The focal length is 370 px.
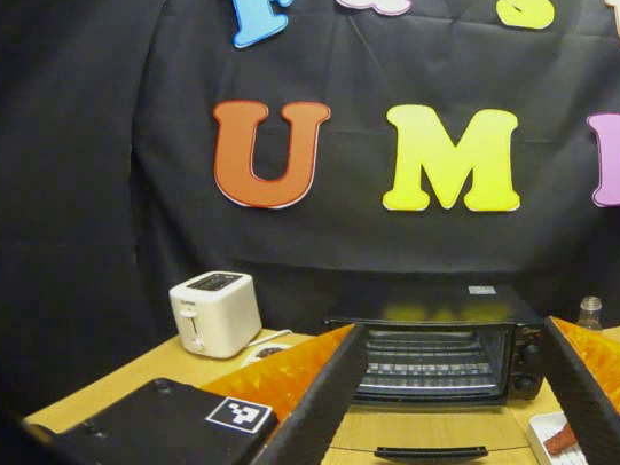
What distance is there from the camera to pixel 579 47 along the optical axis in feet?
2.257

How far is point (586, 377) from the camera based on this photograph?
0.080 m

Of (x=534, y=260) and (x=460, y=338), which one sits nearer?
(x=460, y=338)

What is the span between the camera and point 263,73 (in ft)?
2.886

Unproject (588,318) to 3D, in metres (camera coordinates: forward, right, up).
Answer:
(0.484, 0.450, -0.198)

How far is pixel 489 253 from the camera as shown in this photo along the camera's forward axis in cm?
79.7

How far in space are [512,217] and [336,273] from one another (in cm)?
45.6

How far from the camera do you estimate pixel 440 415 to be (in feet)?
1.650

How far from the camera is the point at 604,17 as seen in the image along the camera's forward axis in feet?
2.102

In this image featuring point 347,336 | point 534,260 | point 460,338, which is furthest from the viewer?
point 534,260

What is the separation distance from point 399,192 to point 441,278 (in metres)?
0.255

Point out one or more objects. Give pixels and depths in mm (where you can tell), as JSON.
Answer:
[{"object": "white toaster", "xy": [214, 312], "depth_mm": 679}, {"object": "black electric oven", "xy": [438, 357], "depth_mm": 619}, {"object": "door handle", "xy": [430, 452]}]

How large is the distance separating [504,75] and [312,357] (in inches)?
37.72

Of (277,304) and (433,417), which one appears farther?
(277,304)

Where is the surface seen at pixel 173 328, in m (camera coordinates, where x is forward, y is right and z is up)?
(1.003, -0.426, -0.322)

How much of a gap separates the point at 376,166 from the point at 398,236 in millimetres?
196

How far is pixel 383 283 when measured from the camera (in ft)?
2.814

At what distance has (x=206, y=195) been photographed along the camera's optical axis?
0.923m
